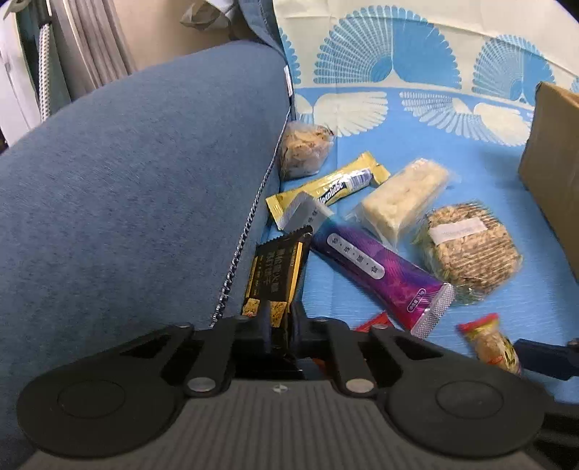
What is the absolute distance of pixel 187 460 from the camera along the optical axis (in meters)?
0.035

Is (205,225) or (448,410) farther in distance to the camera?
(205,225)

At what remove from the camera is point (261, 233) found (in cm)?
23.5

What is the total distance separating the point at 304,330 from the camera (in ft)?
0.329

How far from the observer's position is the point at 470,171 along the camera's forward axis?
0.848ft

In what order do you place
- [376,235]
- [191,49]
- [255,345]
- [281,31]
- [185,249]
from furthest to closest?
[191,49]
[281,31]
[376,235]
[185,249]
[255,345]

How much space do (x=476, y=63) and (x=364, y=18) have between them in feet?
0.751

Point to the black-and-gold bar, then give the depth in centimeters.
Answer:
(275, 275), 16.9 centimeters

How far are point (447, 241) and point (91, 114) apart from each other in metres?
0.235

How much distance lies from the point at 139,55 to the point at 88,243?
33.34 inches

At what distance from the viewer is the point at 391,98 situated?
40.1cm

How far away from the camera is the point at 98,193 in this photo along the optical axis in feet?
0.271

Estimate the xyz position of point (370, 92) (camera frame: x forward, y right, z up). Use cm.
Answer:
(40.8, 15.6, 26.4)

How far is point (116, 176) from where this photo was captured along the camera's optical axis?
0.091 meters

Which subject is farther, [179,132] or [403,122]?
[403,122]

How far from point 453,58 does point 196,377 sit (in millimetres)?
567

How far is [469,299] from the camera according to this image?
0.151 meters

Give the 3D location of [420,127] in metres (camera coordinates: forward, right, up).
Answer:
(0.353, 0.214, 0.177)
